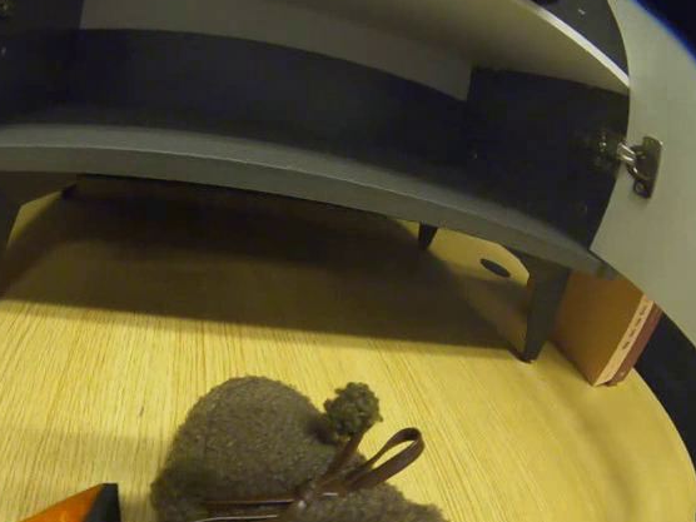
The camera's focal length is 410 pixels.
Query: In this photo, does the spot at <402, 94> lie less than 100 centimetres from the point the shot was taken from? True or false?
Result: true
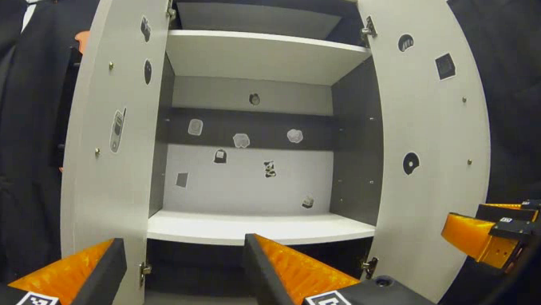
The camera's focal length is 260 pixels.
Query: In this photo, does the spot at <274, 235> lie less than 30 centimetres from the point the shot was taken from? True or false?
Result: false
